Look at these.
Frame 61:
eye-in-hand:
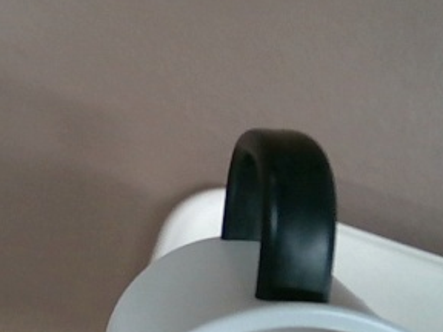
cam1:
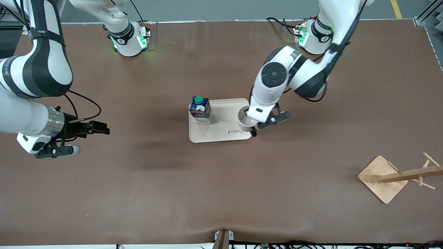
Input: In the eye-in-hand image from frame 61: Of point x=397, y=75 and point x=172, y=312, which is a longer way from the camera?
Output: point x=397, y=75
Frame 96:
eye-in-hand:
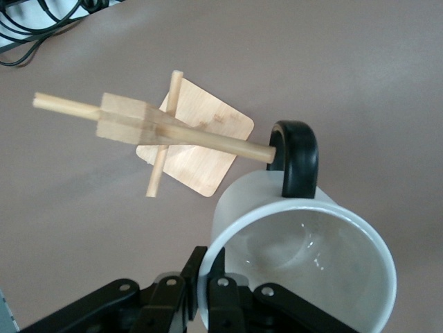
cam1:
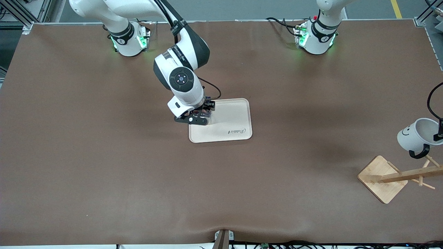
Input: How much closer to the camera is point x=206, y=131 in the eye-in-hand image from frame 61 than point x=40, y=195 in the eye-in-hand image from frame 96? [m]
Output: 0.188 meters
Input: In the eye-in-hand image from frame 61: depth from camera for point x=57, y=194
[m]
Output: 0.312 meters
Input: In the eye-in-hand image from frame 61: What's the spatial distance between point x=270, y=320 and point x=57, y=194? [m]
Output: 0.217 meters
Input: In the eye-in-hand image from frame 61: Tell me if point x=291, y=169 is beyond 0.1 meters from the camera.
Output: yes
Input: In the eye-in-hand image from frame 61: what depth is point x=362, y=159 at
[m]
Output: 0.326 meters
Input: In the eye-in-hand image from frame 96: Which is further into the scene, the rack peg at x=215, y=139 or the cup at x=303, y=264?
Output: the cup
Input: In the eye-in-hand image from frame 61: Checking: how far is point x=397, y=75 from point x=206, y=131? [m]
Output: 0.099 meters
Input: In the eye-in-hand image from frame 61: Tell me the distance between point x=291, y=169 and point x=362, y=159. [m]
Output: 0.205 meters
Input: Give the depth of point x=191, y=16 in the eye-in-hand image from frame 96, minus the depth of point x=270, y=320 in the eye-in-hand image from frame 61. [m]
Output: 0.353 meters
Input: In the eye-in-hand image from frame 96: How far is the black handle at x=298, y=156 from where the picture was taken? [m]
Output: 0.125 meters
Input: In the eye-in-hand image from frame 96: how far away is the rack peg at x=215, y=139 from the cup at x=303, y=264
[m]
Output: 0.113 meters
